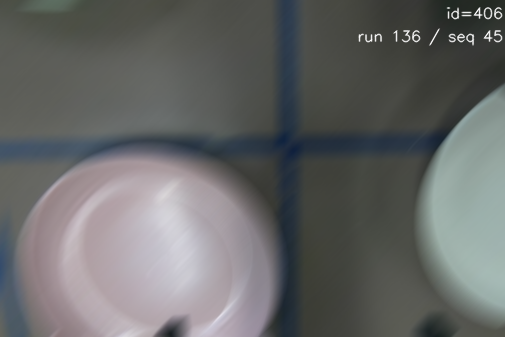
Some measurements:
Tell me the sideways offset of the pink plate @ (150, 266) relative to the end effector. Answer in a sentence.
Relative to the jaws, the side-to-side position of the pink plate @ (150, 266) is 10.6 cm to the left.
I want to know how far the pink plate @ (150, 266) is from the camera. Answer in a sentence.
From the viewpoint of this photo, the pink plate @ (150, 266) is 30.7 cm away.
